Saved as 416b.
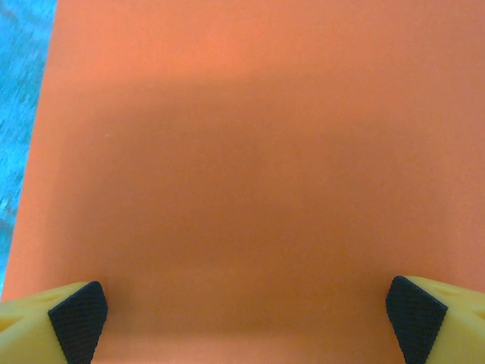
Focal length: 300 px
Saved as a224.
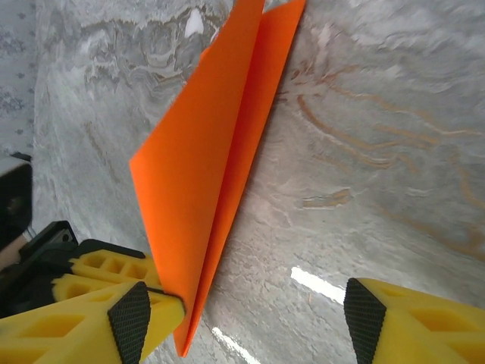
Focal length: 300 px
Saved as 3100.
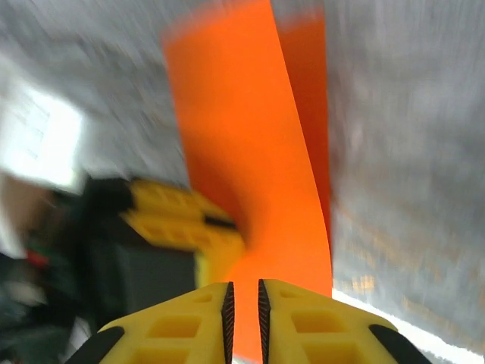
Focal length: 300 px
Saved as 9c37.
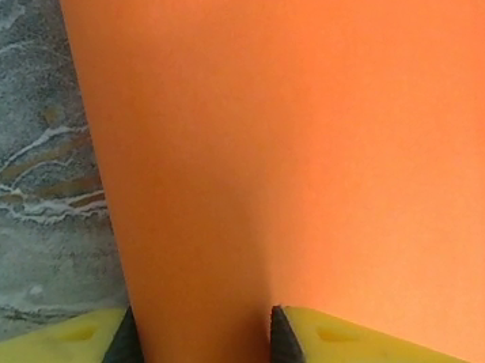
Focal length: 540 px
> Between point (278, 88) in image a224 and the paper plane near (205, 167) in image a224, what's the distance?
5.5 centimeters.
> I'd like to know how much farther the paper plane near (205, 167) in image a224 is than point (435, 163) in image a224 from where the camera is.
3.2 centimeters.
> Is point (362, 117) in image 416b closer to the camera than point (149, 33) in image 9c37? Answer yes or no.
No.
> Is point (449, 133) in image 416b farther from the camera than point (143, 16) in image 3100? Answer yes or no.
No.
